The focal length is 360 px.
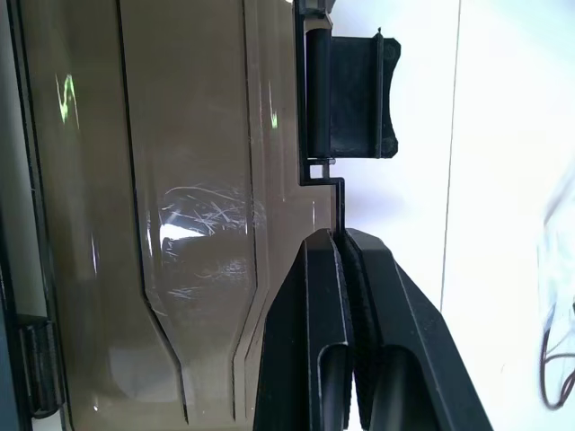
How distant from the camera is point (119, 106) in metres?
0.105

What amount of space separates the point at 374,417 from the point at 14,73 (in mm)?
124

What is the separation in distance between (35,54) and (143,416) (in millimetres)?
120

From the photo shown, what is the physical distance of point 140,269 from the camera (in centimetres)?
11.4

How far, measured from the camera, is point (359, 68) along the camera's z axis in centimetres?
10.0

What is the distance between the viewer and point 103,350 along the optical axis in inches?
4.59

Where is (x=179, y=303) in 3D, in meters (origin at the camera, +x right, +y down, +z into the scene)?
(-0.034, 0.029, 0.117)

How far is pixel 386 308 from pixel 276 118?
68 millimetres

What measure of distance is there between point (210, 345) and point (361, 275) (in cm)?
7.2

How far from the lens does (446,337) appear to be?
6.2 cm

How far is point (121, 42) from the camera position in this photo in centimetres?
10.3

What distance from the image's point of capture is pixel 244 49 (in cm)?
10.9

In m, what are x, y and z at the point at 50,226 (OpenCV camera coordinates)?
(-0.071, 0.004, 0.108)

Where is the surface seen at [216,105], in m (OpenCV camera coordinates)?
(-0.021, -0.034, 0.110)

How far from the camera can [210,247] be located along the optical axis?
11.6 centimetres

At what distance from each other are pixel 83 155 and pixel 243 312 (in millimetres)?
71

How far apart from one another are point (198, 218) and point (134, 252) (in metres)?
0.023

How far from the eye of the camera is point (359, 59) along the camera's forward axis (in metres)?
0.100
